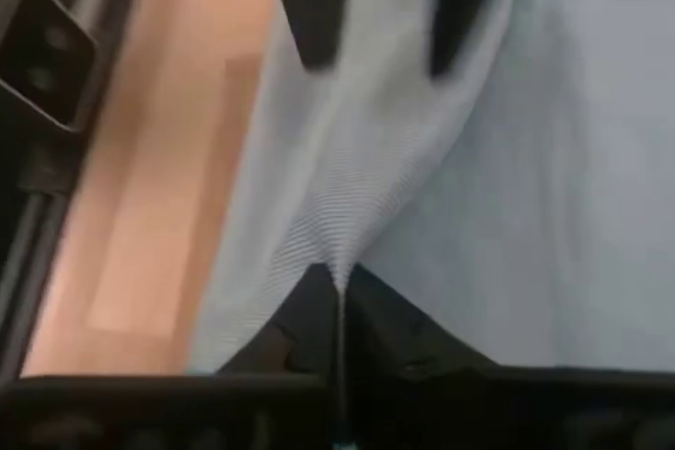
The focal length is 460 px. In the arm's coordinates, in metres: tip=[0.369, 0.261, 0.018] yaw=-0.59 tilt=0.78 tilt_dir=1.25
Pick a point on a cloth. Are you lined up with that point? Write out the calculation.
Cloth: pixel (555, 247)
Spot straight below the gripper: (346, 304)
Offset right in the picture ≈ 0.060 m
Offset up in the picture ≈ 0.013 m
Picture right, in the arm's axes = (cos(yaw), sin(yaw)) = (cos(-0.59), sin(-0.59)) = (0.831, -0.556)
Picture up, in the arm's axes = (-sin(yaw), cos(yaw)) = (0.556, 0.831)
Move = offset right × picture right + offset up × picture up = 0.060 × (0.831, -0.556) + 0.013 × (0.556, 0.831) = (0.057, -0.023) m
Target = tip + move = (0.369, 0.261) + (0.057, -0.023) = (0.426, 0.238) m
Length of the move = √(0.057² + (-0.023)²) = 0.061 m
Lined up (within 0.02 m)? 0.061 ≥ 0.02, so no
